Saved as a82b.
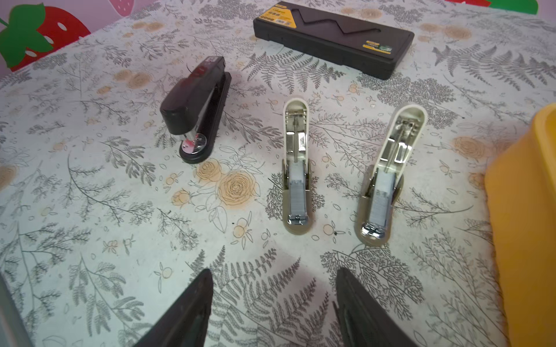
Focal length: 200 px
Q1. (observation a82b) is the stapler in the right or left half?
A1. Left

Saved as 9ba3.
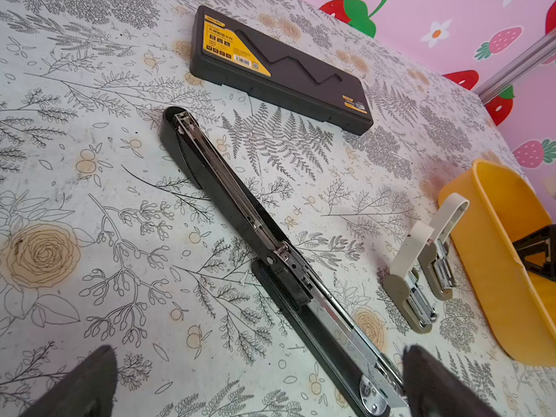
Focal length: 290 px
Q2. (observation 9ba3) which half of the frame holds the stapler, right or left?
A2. Right

